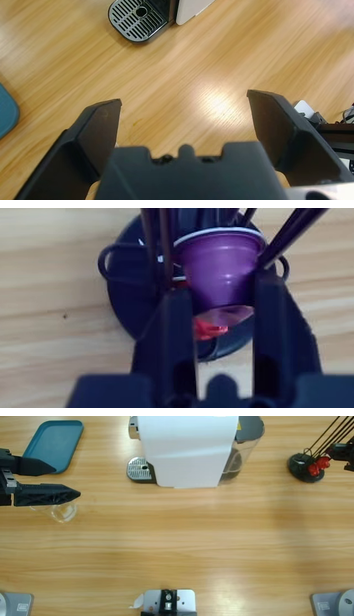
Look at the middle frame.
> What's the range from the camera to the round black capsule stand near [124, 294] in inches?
8.5in.
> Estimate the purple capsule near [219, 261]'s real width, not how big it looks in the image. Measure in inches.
1.1in.
